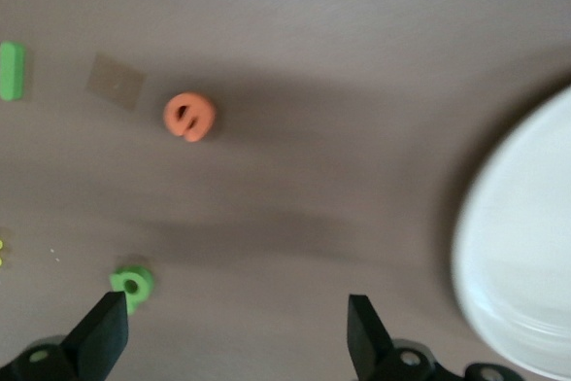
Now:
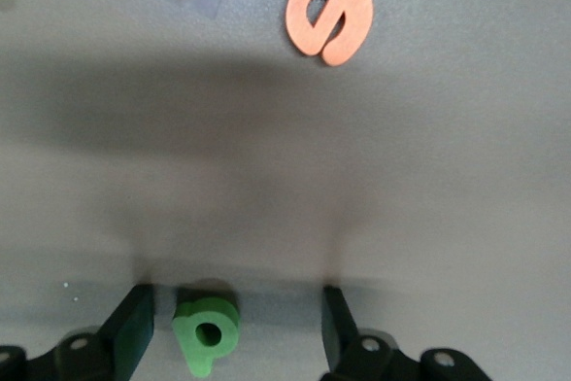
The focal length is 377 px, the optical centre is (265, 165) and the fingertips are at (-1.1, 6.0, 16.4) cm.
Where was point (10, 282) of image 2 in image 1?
[21, 246]
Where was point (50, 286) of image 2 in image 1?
[43, 250]
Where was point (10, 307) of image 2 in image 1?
[20, 261]
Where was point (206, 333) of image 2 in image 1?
[130, 286]
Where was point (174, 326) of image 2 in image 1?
[111, 279]
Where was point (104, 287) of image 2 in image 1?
[73, 253]
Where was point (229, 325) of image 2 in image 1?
[143, 281]
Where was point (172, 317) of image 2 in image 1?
[112, 274]
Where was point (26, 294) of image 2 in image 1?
[30, 254]
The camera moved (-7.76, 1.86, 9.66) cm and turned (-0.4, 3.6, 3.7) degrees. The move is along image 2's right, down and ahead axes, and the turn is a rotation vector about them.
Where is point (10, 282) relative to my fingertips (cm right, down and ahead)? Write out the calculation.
Match in image 1: (21, 246)
Lens distortion: small, but the point shifts too little to triangulate reliably
Depth ~ 14.6 cm
Right of the camera = (x - centre x) * depth / focal length = (10 - 265) * 14.6 / 377 = -9.9 cm
Down from the camera = (y - centre y) * depth / focal length = (282 - 165) * 14.6 / 377 = 4.5 cm
Offset = (right, down, depth) - fingertips = (-9.9, 4.5, 14.6) - (-1.1, 6.0, 16.4) = (-8.8, -1.5, -1.8) cm
Would the fingertips close on that exact spot? no
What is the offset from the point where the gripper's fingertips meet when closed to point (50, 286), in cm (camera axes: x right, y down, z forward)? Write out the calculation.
Match in image 1: (43, 250)
Lens distortion: small
Corrected for the turn = (43, 250) rotated by (0.4, -3.6, -3.7) degrees = (16, 266)
Shift in x = 16 - 50 = -34 px
Pixels from centre = 16 - 265 = -249 px
Depth = (focal length * move right - pixels from centre * move ahead) / shift = (377 * (-7.76) - (-249) * 9.66) / (-34) = (-2925.52 - (-2405.34)) / (-34) = -520.18 / (-34) = 15.3 cm
Right of the camera ~ -8.9 cm
Down from the camera ~ 4.9 cm
Offset = (right, down, depth) - fingertips = (-8.9, 4.9, 15.3) - (-1.1, 6.0, 16.4) = (-7.8, -1.1, -1.1) cm
Would the fingertips close on that exact spot? no
